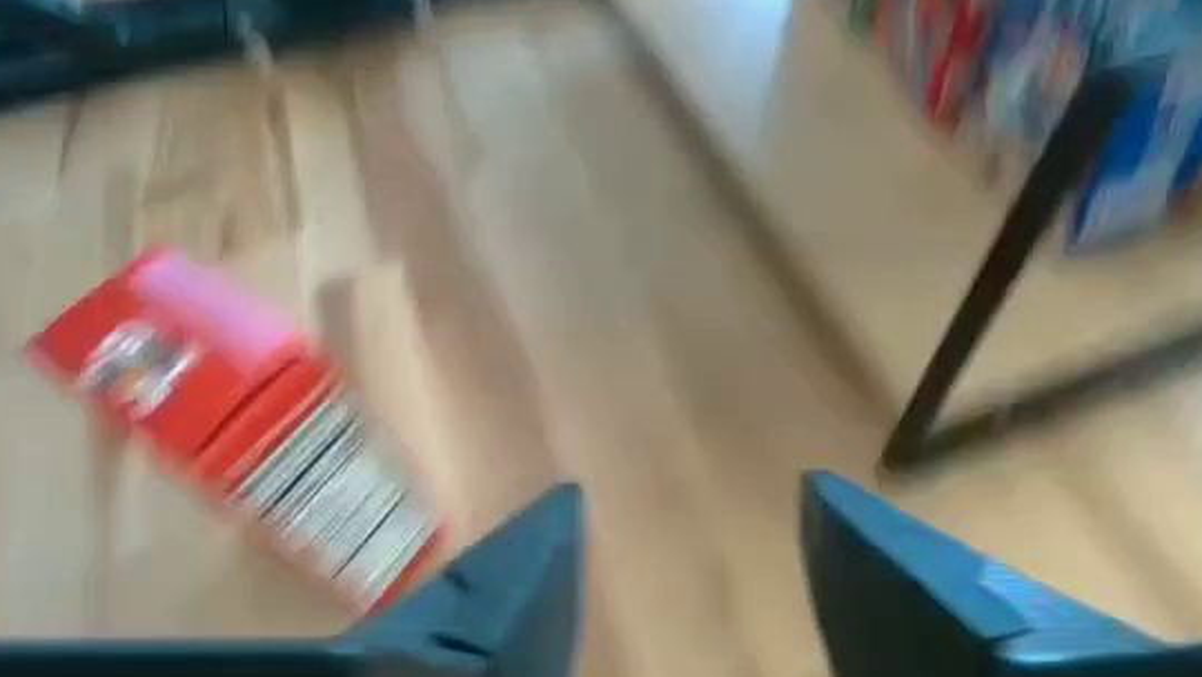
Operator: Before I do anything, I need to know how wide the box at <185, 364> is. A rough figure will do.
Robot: My estimate is 0.04 metres.
